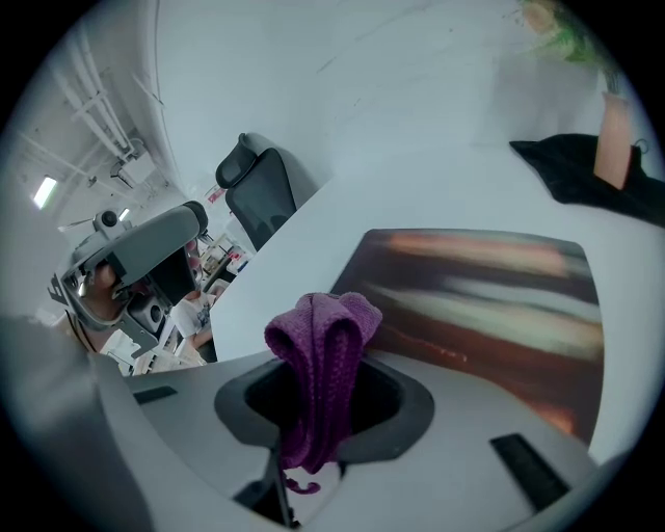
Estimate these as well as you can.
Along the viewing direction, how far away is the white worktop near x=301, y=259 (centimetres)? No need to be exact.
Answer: 26 centimetres
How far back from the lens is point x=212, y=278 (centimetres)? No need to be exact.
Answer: 74 centimetres
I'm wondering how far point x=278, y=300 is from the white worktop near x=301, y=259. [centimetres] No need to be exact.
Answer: 8 centimetres
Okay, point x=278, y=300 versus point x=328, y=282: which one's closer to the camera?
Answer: Point x=328, y=282
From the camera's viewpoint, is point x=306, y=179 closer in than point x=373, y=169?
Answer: No
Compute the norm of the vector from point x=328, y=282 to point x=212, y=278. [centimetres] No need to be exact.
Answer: 85 centimetres
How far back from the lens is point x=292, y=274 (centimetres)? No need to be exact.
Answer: 24 centimetres
